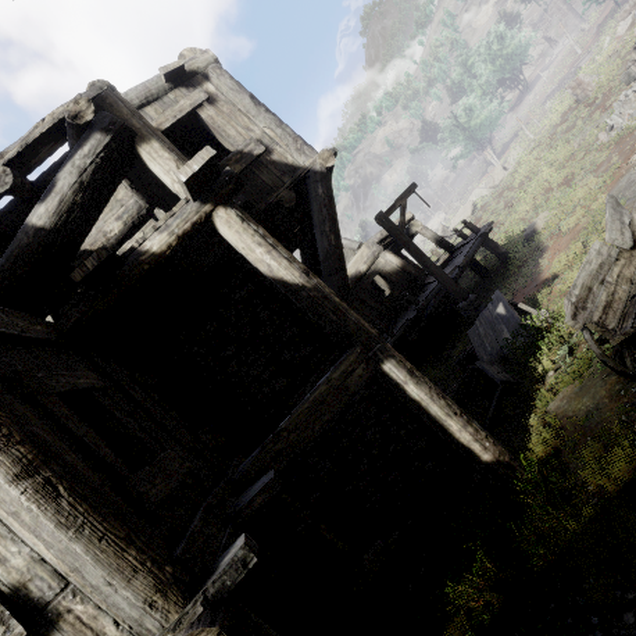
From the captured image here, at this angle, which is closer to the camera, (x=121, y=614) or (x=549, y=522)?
(x=121, y=614)

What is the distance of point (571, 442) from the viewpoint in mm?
5257

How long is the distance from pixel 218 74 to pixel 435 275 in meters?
7.50

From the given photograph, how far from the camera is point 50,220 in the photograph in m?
5.34

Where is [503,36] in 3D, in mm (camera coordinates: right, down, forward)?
(33846, -50159, 81357)

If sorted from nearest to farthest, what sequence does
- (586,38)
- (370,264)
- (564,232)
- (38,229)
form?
(38,229)
(564,232)
(370,264)
(586,38)

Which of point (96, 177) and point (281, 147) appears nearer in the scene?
point (96, 177)

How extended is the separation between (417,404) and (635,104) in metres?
17.0

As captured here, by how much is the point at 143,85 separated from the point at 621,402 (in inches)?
347

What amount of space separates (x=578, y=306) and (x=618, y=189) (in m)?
9.23

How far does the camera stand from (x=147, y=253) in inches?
214

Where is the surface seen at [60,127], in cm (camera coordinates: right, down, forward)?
(-299, -222, 573)

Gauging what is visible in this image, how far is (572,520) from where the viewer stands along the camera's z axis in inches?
165

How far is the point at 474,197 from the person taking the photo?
38.7 meters

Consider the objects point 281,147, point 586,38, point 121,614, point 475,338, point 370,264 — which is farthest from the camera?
point 586,38

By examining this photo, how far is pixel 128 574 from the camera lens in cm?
267

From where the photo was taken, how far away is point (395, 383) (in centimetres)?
541

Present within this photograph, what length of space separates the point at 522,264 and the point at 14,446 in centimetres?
1586

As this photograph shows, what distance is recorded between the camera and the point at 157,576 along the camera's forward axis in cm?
271

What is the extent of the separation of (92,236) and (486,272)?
596 inches

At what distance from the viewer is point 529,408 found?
273 inches

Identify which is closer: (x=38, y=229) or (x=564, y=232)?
(x=38, y=229)

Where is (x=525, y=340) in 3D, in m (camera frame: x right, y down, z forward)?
(4.16, 0.47, 8.47)
